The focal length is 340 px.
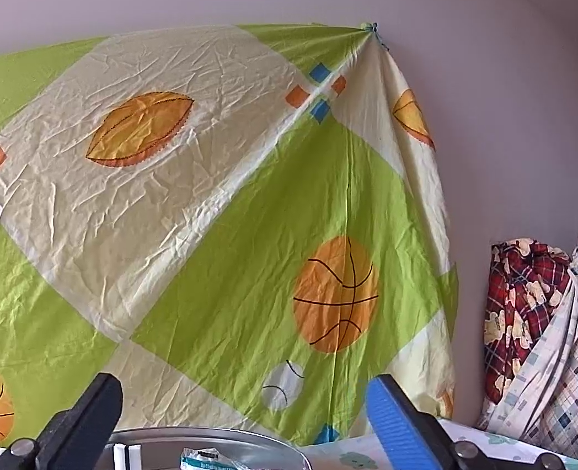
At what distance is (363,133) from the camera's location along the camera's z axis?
0.55 metres

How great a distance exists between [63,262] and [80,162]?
140 millimetres

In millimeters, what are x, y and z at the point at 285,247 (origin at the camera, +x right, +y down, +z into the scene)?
(-4, 17, 479)

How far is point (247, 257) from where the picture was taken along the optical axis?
1.507ft

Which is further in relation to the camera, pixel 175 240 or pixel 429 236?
pixel 429 236

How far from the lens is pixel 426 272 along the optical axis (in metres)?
0.50

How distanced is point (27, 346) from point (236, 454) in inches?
11.82

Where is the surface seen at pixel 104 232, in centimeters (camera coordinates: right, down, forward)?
(-23.1, -0.9, 38.4)

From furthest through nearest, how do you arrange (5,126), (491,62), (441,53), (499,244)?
1. (491,62)
2. (441,53)
3. (499,244)
4. (5,126)

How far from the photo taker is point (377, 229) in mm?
519

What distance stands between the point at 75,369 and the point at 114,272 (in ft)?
0.46

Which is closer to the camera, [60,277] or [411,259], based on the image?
[60,277]

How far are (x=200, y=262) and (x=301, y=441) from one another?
0.29 metres

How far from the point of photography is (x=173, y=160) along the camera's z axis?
0.43m

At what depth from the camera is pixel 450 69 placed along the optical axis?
0.70 metres

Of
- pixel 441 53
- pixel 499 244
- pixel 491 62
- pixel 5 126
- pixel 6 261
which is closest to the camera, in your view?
pixel 6 261

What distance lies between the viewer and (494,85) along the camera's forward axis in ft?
2.50

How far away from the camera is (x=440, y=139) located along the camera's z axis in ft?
2.05

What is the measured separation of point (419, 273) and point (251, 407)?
31.7 cm

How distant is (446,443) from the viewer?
69 millimetres

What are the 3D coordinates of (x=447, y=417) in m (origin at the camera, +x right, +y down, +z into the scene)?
(0.281, 0.292, 0.467)

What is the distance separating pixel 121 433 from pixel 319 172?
0.45 m
